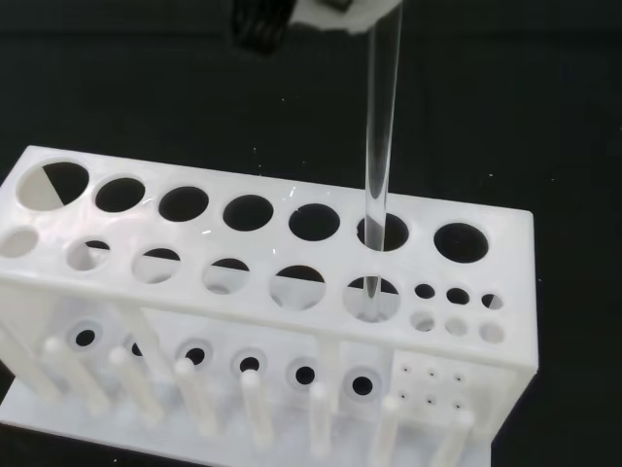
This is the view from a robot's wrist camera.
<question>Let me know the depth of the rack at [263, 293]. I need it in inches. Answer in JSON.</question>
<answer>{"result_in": 8.8}</answer>
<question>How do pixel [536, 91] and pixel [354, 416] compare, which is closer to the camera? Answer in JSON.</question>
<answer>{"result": "pixel [354, 416]"}</answer>
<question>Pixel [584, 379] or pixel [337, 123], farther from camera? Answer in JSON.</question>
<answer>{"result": "pixel [337, 123]"}</answer>
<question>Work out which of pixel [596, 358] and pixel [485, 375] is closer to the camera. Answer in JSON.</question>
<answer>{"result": "pixel [485, 375]"}</answer>
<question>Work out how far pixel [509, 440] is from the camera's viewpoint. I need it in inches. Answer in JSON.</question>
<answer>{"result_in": 11.0}</answer>
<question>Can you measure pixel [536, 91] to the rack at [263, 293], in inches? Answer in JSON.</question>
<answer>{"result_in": 11.5}</answer>
